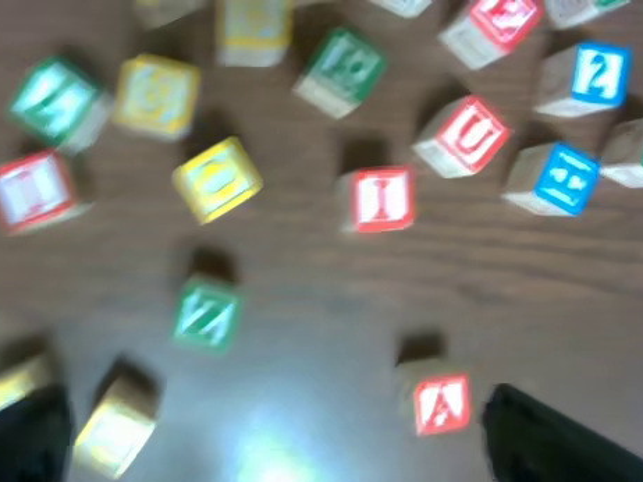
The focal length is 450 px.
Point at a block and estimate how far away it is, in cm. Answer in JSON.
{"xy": [336, 82], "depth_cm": 22.3}
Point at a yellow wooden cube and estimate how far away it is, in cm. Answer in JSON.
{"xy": [216, 180], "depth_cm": 22.2}
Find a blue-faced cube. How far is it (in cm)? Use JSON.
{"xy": [583, 88], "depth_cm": 23.7}
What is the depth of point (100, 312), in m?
0.250
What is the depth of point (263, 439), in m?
0.268
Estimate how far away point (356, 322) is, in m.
0.268
